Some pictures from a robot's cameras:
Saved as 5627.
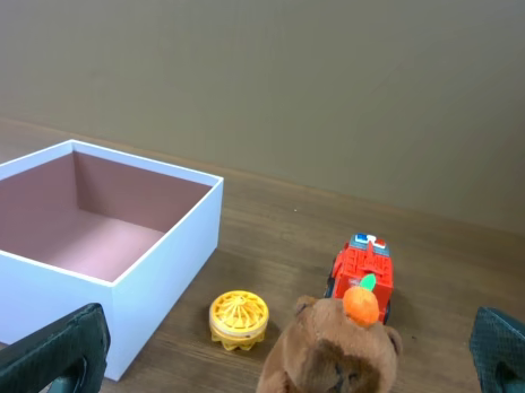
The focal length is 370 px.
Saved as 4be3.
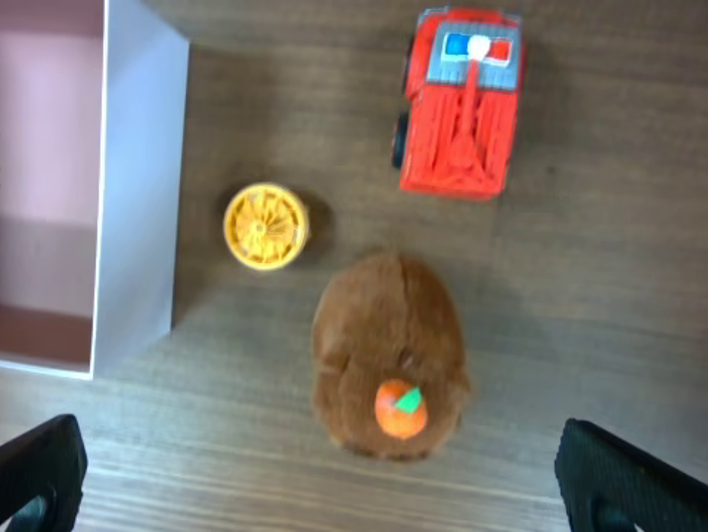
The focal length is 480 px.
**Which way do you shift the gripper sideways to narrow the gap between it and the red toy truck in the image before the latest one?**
right

